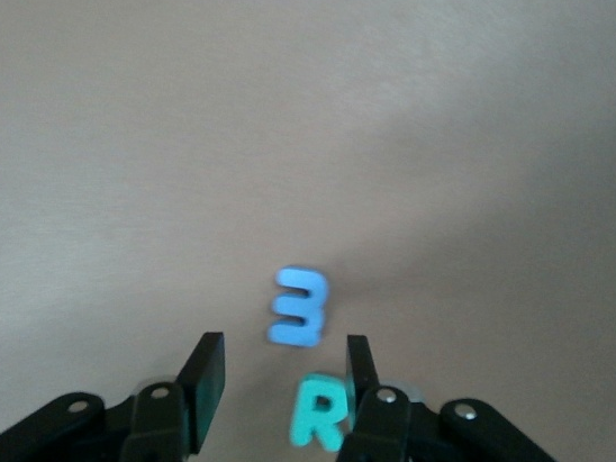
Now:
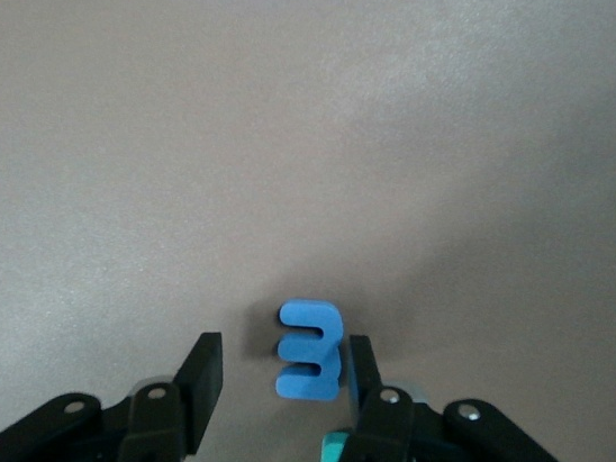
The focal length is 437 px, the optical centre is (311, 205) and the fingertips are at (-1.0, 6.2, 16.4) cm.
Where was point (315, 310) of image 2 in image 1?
[304, 275]
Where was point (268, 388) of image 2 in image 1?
[259, 336]
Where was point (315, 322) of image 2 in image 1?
[303, 284]
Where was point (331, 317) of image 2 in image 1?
[318, 282]
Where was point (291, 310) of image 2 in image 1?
[283, 274]
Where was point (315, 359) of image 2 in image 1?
[301, 313]
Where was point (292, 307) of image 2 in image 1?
[284, 272]
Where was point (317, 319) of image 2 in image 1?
[305, 283]
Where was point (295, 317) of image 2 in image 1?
[286, 279]
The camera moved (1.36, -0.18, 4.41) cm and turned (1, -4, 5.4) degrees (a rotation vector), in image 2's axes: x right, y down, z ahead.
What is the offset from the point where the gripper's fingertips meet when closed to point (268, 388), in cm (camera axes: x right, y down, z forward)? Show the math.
Same point in image 1: (259, 336)
Lens distortion: small
With the camera's turn undone = (259, 336) rotated by (-1, 4, -5.4) degrees = (302, 347)
Disparity in y = 347 − 388 = -41 px
Pixels from centre = 347 − 205 = 142 px
Depth = (focal length × move down − pixels from centre × move ahead) ÷ disparity = (437 × (-0.18) − 142 × 4.41) ÷ (-41) = (-78.66 − 626.22) ÷ (-41) = -704.88 ÷ (-41) = 17.2 cm
Right of the camera = (x − centre x) × depth ÷ focal length = (268 − 311) × 17.2 ÷ 437 = -1.7 cm
Down from the camera = (y − centre y) × depth ÷ focal length = (388 − 205) × 17.2 ÷ 437 = 7.2 cm
From the fingertips = (right, down, depth) − fingertips = (-1.7, 7.2, 17.2) − (-1.0, 6.2, 16.4) = (-0.7, 1.0, 0.8) cm
Would the fingertips close on that exact spot? maybe
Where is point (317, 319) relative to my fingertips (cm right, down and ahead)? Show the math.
Same point in image 1: (305, 283)
Lens distortion: small
With the camera's turn undone = (305, 283) rotated by (-1, 4, -5.4) degrees = (343, 290)
Disparity in y = 290 − 319 = -29 px
Pixels from centre = 290 − 205 = 85 px
Depth = (focal length × move down − pixels from centre × move ahead) ÷ disparity = (437 × (-0.18) − 85 × 4.41) ÷ (-29) = (-78.66 − 374.85) ÷ (-29) = -453.51 ÷ (-29) = 15.6 cm
Right of the camera = (x − centre x) × depth ÷ focal length = (317 − 311) × 15.6 ÷ 437 = 0.2 cm
Down from the camera = (y − centre y) × depth ÷ focal length = (319 − 205) × 15.6 ÷ 437 = 4.1 cm
From the fingertips = (right, down, depth) − fingertips = (0.2, 4.1, 15.6) − (-1.0, 6.2, 16.4) = (1.2, -2.1, -0.8) cm
Would the fingertips close on that exact spot? no
